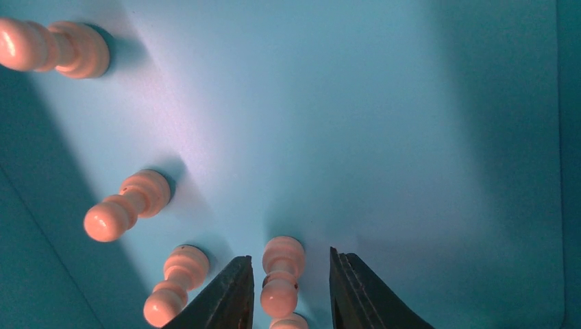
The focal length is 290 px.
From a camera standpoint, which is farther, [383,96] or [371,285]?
[383,96]

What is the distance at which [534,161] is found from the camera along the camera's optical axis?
0.312 feet

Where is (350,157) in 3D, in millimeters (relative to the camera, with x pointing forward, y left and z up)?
(98, -19, 3)

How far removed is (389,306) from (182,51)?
88 mm

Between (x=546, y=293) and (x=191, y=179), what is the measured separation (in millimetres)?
139

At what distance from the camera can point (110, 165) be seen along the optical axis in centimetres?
10.2

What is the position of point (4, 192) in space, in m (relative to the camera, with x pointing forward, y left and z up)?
(0.104, 0.103, -0.009)

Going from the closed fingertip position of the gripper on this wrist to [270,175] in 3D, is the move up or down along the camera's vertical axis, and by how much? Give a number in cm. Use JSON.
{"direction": "up", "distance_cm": 3.1}

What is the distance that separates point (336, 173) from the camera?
10.0 cm

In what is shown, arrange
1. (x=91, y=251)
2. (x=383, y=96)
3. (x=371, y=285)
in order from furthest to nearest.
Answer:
(x=91, y=251)
(x=383, y=96)
(x=371, y=285)

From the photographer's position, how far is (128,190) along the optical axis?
0.305 ft

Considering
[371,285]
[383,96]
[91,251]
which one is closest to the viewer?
[371,285]

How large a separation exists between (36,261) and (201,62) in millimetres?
98

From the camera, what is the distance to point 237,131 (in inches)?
3.80

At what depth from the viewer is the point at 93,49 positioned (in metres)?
0.08

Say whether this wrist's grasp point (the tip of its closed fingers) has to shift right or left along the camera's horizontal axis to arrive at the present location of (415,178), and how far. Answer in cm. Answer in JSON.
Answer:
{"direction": "right", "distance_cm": 4.0}

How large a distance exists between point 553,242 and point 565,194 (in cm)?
1.9

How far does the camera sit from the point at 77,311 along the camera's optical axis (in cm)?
11.8

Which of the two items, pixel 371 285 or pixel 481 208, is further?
pixel 481 208

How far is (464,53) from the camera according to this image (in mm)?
86

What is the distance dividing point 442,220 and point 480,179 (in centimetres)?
1.9

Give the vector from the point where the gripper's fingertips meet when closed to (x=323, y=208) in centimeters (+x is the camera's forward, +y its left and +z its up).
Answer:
(0.9, -0.9, 2.0)

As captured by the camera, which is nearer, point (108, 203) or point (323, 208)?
point (108, 203)

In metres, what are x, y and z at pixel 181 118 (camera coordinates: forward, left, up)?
(0.096, 0.036, 0.016)

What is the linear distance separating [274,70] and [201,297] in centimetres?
6.5

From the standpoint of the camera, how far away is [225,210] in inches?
4.17

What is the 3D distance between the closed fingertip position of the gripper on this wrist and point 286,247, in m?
0.01
